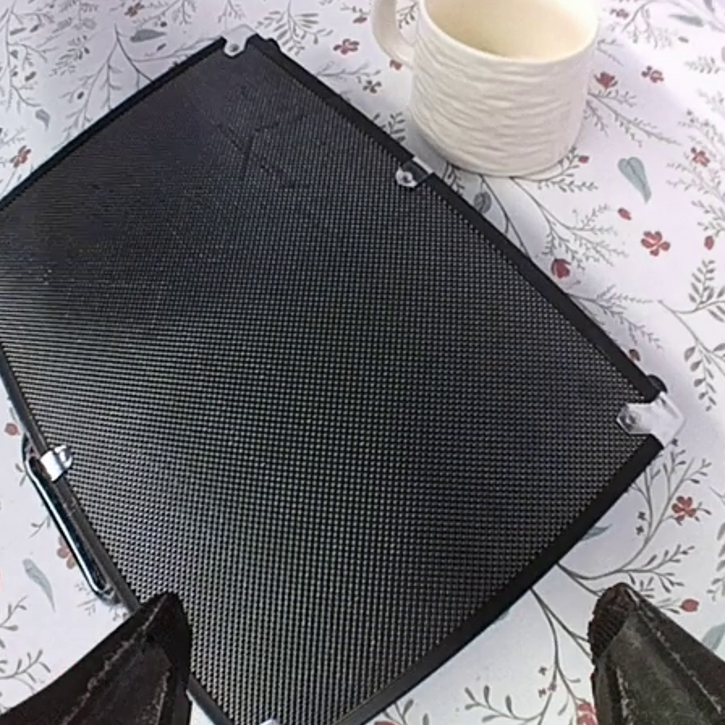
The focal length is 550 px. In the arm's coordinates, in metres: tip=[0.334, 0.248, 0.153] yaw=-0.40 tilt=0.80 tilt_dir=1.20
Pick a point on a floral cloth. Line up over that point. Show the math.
Floral cloth: pixel (711, 219)
Where the gripper would land: (400, 586)
Gap right in the picture ~ 0.189 m
Gap up in the picture ~ 0.178 m
Picture right, in the arm's axes = (cos(yaw), sin(yaw)) = (cos(-0.40), sin(-0.40)) = (0.921, -0.389)
Picture up, in the arm's axes = (-sin(yaw), cos(yaw)) = (0.389, 0.921)
Move = gap right * picture right + gap up * picture up = 0.189 * (0.921, -0.389) + 0.178 * (0.389, 0.921) = (0.243, 0.090) m
New position = tip + move = (0.334, 0.248) + (0.243, 0.090) = (0.577, 0.338) m
Length of the move = sqrt(0.243**2 + 0.090**2) = 0.259 m
Lined up to begin with (within 0.02 m)? 0.259 >= 0.02, so no
